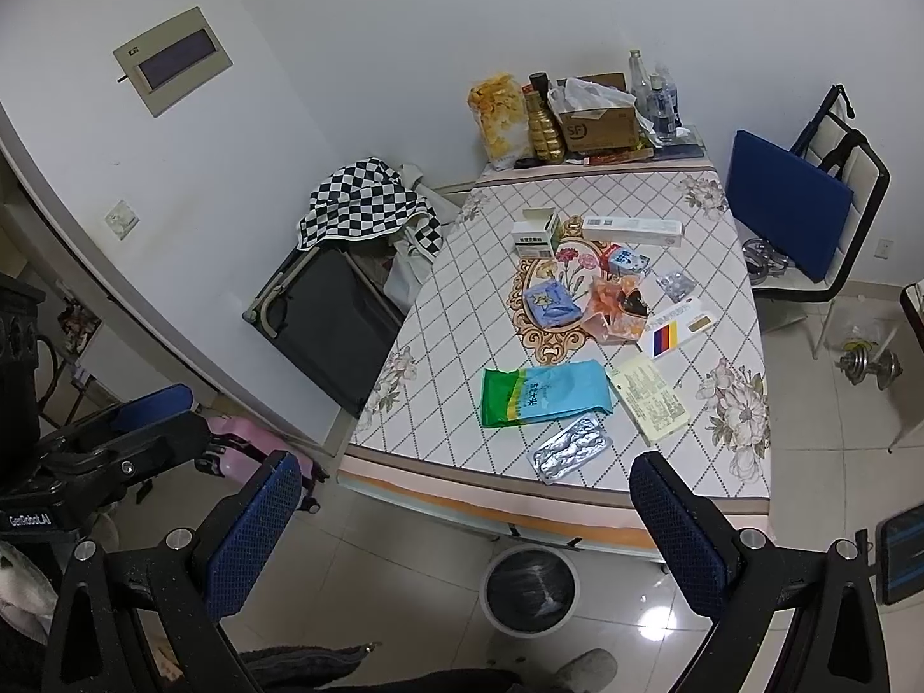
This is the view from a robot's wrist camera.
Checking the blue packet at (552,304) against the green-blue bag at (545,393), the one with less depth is the green-blue bag.
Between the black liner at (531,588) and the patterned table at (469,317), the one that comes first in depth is the patterned table.
